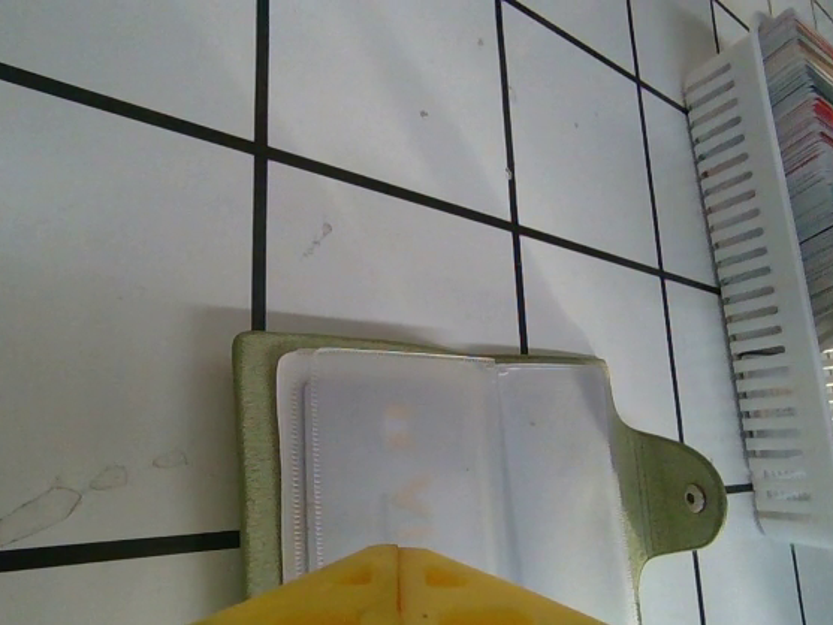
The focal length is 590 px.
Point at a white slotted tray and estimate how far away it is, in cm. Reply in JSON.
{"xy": [793, 429], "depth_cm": 26.1}
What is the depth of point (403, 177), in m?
0.19
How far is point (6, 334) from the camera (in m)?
0.12
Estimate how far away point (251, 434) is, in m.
0.13
